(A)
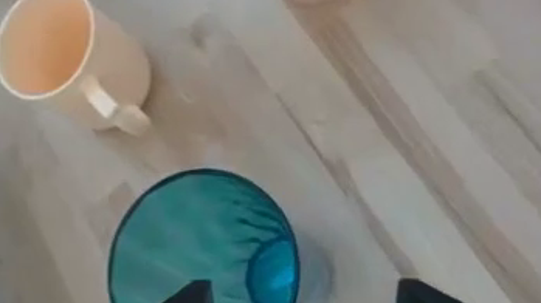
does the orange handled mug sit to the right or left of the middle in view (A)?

left

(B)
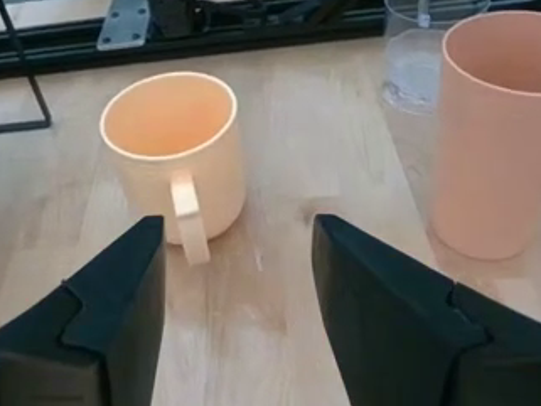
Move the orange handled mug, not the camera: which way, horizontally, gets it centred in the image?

right

